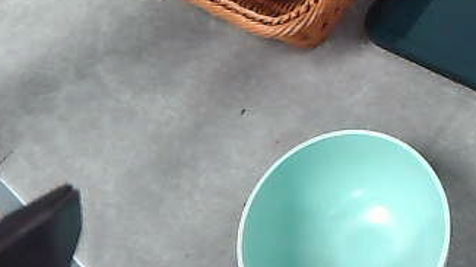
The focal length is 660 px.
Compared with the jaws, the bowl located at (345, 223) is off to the right.
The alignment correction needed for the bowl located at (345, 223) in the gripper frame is 13 mm to the right and 179 mm down.
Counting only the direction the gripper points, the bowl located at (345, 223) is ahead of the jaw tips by 237 mm.
